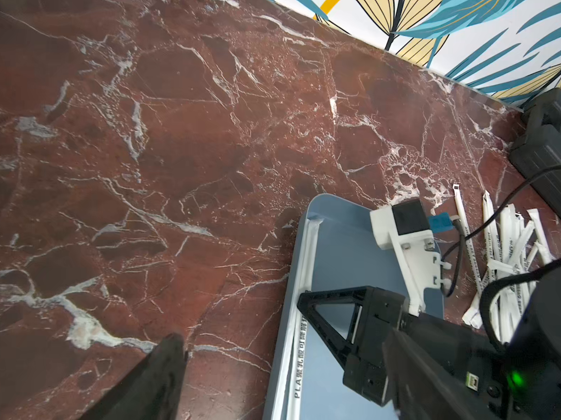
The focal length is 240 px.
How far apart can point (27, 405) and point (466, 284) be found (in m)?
0.487

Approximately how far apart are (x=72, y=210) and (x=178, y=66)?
190 mm

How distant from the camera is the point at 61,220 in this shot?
0.211 metres

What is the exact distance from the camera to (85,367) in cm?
18.9

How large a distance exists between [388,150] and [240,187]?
9.66 inches

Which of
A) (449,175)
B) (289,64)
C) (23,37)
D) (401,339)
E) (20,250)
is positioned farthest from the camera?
(449,175)

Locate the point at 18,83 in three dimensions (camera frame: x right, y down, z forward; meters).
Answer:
(-0.250, -0.113, 0.230)

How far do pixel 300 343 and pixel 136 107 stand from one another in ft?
0.939

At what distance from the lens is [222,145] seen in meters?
0.279

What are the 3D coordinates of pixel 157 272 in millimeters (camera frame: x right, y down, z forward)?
(-114, 54, 222)

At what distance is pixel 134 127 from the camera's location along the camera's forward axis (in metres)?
0.253

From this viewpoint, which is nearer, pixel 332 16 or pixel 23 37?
pixel 23 37

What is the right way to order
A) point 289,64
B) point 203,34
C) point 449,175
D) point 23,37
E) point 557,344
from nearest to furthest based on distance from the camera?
1. point 557,344
2. point 23,37
3. point 203,34
4. point 289,64
5. point 449,175

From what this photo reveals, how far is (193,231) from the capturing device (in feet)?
0.792

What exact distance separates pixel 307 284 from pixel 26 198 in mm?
261

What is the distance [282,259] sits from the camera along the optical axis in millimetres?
260

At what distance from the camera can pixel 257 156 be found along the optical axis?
28.9cm

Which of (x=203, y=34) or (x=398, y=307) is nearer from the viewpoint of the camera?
(x=398, y=307)

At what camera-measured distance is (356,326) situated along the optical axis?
184mm

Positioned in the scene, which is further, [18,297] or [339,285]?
[339,285]

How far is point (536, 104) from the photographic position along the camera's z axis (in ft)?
1.710

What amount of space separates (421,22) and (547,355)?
520mm

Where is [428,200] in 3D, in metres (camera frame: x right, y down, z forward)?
(0.232, -0.014, 0.366)
